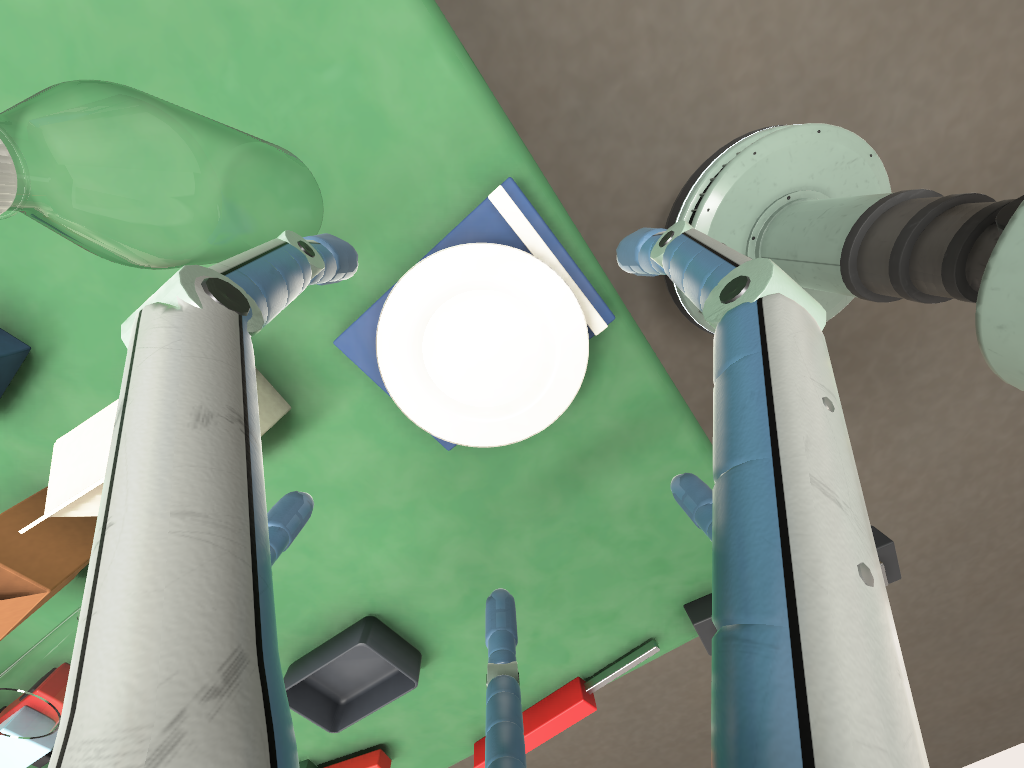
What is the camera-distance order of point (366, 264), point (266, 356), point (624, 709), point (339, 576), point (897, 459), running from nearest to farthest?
1. point (366, 264)
2. point (266, 356)
3. point (339, 576)
4. point (897, 459)
5. point (624, 709)

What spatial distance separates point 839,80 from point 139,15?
1.332m

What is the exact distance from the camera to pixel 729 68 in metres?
0.931

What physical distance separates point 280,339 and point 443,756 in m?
0.584

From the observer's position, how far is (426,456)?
367mm

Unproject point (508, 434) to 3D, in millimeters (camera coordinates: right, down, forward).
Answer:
(-3, 41, 328)

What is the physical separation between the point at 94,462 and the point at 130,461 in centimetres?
28.3

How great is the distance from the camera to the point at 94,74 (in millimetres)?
253

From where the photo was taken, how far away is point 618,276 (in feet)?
3.575

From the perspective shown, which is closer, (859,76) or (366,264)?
(366,264)

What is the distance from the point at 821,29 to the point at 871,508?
1492 millimetres

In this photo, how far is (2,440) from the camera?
13.28 inches

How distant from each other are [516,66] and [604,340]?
892mm

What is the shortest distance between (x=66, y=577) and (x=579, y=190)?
1.079 metres

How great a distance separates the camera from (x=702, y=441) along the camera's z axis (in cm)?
38.4

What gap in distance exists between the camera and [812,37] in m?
0.919

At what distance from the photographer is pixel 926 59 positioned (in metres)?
0.948

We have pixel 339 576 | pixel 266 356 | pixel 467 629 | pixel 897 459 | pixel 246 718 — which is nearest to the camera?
pixel 246 718

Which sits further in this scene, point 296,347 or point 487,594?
point 487,594

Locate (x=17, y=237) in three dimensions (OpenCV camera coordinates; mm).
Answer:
(-351, -104, 283)

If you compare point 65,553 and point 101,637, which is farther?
point 65,553

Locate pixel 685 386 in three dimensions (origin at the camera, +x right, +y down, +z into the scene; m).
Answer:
(0.532, 0.008, 1.222)

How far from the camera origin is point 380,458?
1.198 feet
